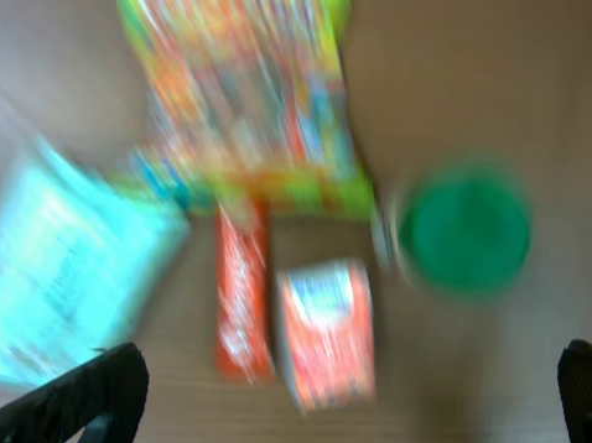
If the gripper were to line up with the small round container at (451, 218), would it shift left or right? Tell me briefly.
Measured against the claw, the small round container at (451, 218) lies right.
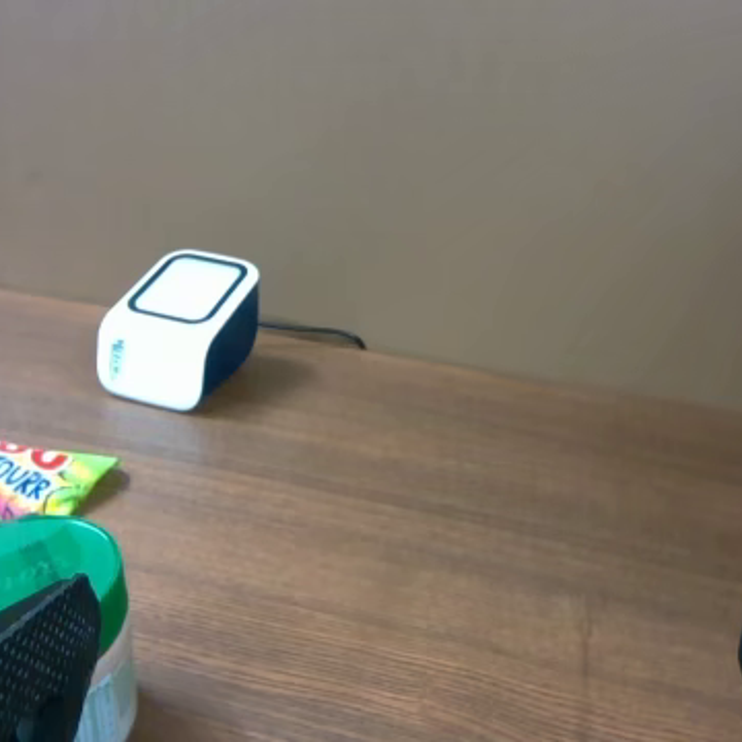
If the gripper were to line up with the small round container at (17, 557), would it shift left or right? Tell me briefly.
Measured against the claw, the small round container at (17, 557) lies left.
